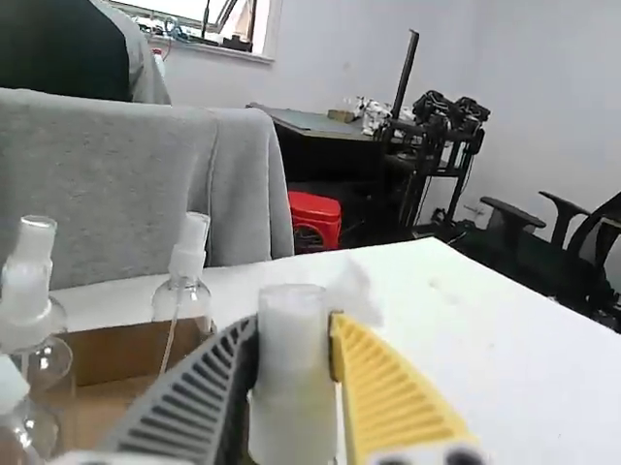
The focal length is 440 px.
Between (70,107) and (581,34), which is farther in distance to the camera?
(581,34)

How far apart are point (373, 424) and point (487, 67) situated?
118.68 inches

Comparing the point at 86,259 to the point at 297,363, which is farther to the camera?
the point at 86,259

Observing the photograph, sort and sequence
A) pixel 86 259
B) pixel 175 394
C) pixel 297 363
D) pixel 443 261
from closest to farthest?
pixel 175 394 < pixel 297 363 < pixel 86 259 < pixel 443 261

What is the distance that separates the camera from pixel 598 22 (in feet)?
6.968

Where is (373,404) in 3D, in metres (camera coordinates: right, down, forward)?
(0.012, 0.035, 0.090)

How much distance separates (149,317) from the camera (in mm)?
447

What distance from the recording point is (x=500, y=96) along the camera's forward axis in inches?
103.64

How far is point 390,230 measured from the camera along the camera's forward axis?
6.821 feet

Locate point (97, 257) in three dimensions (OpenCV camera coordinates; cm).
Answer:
(-22.4, 2.4, 45.9)

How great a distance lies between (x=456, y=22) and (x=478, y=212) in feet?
4.056

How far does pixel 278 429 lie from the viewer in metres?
0.119

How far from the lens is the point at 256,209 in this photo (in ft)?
1.736

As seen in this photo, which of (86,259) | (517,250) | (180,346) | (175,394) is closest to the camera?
(175,394)

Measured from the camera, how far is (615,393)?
0.418 m

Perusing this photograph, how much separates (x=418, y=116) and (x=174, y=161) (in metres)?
1.688

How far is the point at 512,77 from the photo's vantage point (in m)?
2.564

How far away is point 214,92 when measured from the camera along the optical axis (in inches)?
92.81

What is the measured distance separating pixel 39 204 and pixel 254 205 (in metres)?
0.219

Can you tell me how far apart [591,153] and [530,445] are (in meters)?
2.268

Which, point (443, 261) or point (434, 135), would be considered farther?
point (434, 135)

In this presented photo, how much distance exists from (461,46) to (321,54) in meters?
0.945

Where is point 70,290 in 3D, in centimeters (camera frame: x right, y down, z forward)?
(-25.7, 6.0, 46.8)
